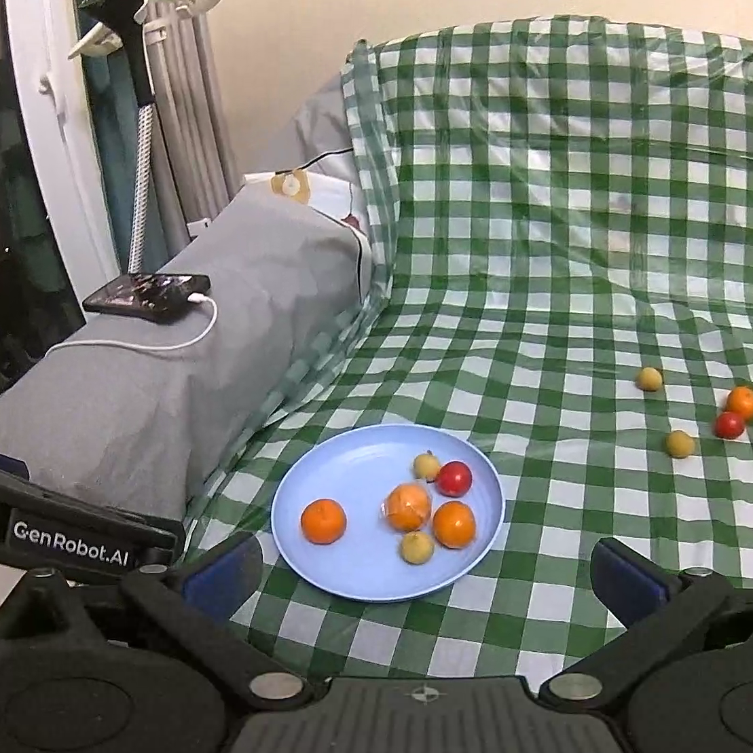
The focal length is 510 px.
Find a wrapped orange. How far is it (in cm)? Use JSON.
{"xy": [409, 506], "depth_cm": 40.4}
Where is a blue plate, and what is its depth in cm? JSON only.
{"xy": [323, 468], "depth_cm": 47.3}
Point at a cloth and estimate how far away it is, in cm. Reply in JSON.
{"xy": [705, 487], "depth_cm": 43.0}
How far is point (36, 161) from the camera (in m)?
0.772
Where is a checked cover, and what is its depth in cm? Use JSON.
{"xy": [635, 250], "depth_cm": 67.8}
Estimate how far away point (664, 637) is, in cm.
6.6
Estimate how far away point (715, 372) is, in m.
0.559
